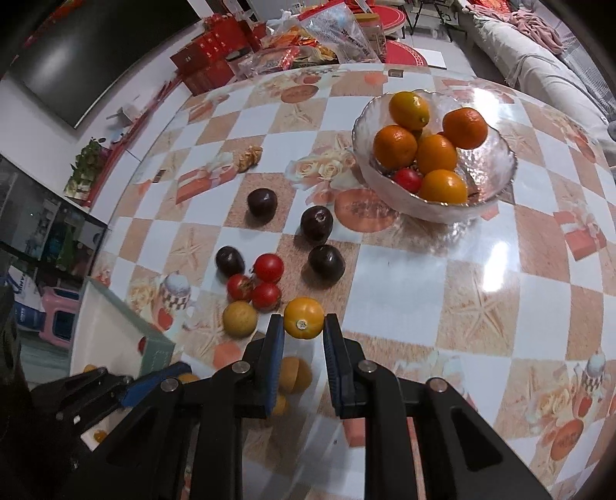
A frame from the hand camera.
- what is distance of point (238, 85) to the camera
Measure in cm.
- 32.7cm
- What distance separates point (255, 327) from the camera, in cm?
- 16.8cm
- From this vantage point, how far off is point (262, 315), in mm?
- 179mm
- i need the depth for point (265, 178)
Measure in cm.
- 22.6cm
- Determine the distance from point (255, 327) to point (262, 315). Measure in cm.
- 1.3cm
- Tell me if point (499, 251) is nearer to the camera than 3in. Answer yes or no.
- No
